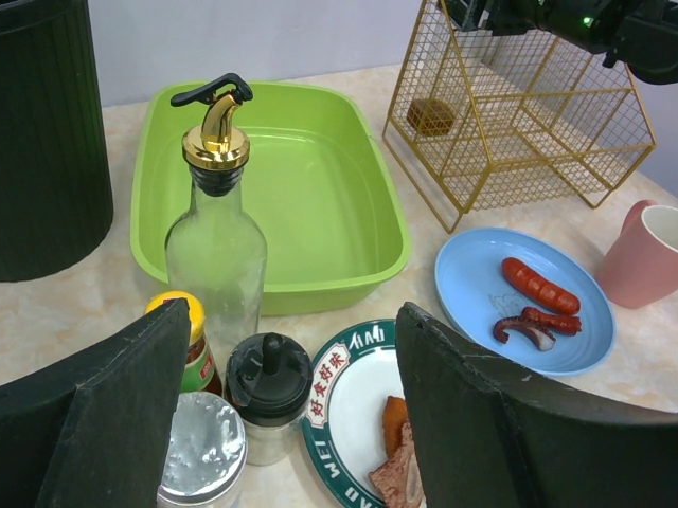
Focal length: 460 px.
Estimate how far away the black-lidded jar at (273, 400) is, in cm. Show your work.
True span ≈ 5.6 cm
Endpoints: (224, 390), (304, 407)
Span in pixels = √((304 − 224)² + (407 − 390)²) = 82 px
Depth = focal length × true span / span in pixels = 460 × 5.6 / 82 = 31.4 cm
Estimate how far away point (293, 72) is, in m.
0.81
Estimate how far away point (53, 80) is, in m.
0.35
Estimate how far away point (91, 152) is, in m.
0.44
